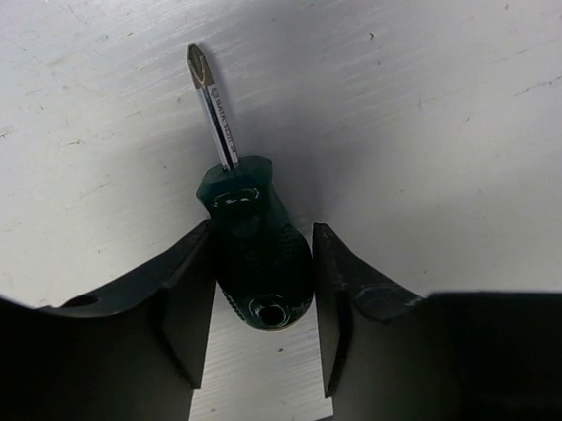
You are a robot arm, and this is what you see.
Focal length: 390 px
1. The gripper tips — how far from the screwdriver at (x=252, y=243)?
2.5 centimeters
